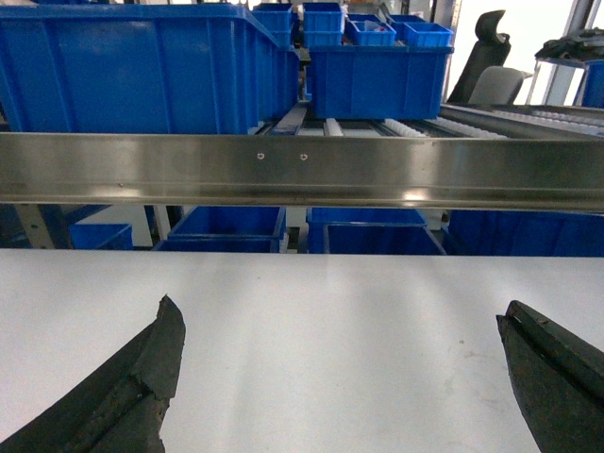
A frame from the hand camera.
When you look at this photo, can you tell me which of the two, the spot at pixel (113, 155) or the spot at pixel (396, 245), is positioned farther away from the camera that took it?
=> the spot at pixel (396, 245)
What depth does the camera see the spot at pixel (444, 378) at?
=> 0.397 m
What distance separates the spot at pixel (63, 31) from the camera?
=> 0.471 m
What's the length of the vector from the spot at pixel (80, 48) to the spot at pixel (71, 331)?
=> 0.353 m
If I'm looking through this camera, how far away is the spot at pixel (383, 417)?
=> 0.358 m
